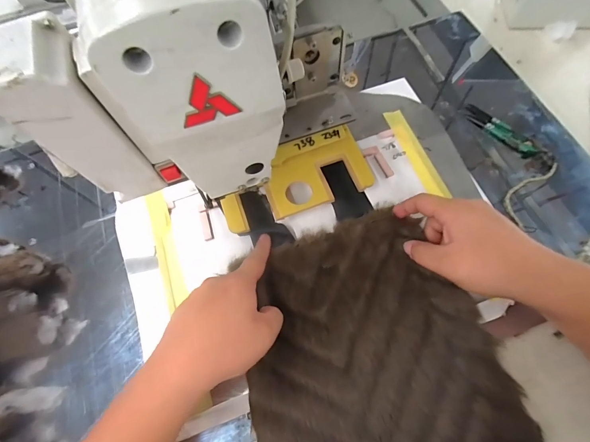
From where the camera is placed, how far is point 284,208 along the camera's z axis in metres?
0.370

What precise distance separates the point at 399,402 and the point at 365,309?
88 mm

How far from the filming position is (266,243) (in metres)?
0.360

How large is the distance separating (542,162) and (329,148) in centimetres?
27.4

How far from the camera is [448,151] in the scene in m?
0.411

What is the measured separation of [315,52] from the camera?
0.364 m

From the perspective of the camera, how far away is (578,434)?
300 mm

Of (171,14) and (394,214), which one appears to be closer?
(171,14)

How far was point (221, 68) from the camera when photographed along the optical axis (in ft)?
0.597

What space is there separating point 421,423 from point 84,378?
13.34 inches

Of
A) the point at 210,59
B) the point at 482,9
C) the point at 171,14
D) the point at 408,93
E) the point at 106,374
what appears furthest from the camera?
the point at 482,9

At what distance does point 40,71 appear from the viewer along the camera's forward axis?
0.512ft

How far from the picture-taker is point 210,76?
0.183 meters

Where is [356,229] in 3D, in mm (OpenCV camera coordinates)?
(70, 9, 361)

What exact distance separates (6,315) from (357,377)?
36.9 cm

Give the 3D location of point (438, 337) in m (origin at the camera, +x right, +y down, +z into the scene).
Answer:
(0.142, 0.116, 0.311)

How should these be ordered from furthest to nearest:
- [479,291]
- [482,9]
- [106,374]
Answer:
[482,9] > [106,374] > [479,291]

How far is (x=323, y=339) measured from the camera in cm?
31.7

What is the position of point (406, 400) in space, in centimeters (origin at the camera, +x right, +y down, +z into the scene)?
(10.5, 16.9, 29.6)

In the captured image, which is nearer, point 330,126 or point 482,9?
point 330,126

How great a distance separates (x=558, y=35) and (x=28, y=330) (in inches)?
32.71

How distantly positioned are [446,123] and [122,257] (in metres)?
0.451

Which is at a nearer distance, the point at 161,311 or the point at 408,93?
the point at 161,311
